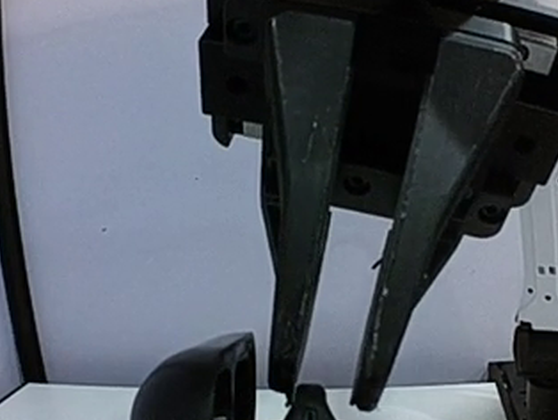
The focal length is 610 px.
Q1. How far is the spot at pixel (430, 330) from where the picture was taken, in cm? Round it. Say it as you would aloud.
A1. Eighty-two centimetres

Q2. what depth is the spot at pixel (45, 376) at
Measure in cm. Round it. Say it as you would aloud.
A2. Ninety-six centimetres

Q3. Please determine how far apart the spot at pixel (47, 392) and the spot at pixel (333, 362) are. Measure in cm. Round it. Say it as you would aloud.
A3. Forty-four centimetres

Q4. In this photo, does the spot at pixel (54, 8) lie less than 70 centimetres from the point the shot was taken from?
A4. Nope

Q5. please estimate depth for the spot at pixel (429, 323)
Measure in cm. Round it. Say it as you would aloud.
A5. Eighty-two centimetres

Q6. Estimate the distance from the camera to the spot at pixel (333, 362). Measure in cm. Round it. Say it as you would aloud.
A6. Eighty-five centimetres

